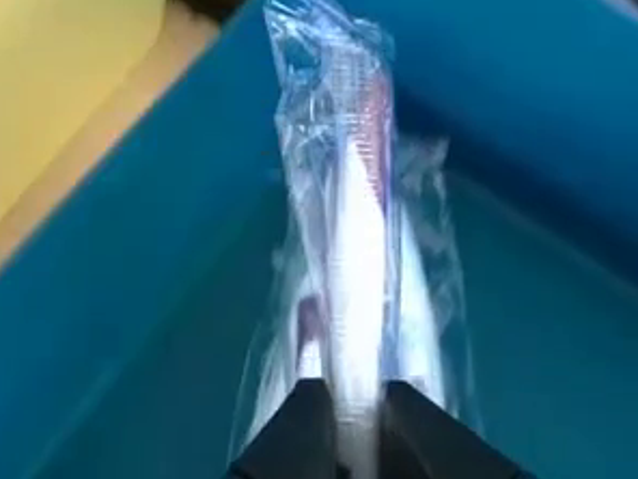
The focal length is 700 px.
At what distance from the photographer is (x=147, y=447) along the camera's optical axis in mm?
157

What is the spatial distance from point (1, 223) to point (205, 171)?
2.33 inches

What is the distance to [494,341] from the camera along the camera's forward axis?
0.602 feet

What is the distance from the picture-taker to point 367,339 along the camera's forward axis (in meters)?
0.105

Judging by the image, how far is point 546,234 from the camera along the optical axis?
0.653ft

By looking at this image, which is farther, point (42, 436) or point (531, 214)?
point (531, 214)

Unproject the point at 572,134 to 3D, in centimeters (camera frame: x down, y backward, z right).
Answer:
(-2.5, -17.4, 6.1)

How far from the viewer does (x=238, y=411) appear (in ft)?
0.538

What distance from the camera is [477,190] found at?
200 mm

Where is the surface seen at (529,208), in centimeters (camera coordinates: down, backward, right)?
(-0.8, -19.8, 5.8)

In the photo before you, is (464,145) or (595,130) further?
(464,145)

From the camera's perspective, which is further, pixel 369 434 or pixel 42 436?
pixel 42 436

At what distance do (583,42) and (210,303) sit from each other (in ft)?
0.341

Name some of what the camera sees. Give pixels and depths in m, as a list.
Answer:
- wrapped toothbrush [350, 395]: 0.104 m

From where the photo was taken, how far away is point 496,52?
166 mm

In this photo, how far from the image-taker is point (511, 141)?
7.32 inches

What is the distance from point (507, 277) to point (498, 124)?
41mm
